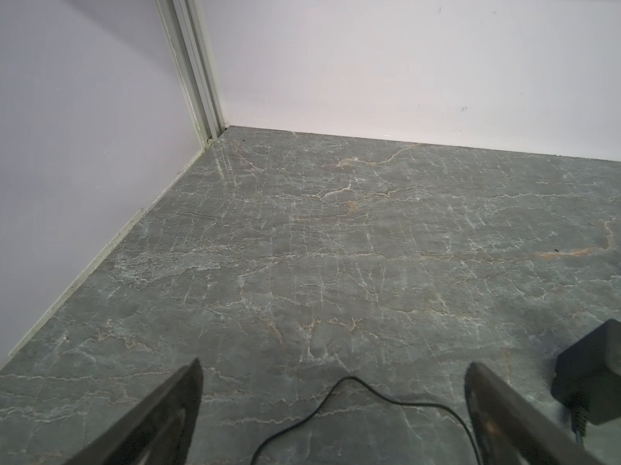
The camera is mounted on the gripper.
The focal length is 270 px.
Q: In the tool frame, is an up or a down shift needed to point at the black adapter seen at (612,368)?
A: down
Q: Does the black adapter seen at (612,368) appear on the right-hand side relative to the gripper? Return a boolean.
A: true
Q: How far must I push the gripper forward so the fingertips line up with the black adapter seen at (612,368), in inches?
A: roughly 1.1 inches
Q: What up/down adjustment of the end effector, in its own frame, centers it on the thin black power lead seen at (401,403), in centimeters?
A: down 7.9 centimeters
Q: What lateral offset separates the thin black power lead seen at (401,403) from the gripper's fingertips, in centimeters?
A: right 4.9 centimeters
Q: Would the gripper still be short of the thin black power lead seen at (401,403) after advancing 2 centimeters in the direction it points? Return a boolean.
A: true
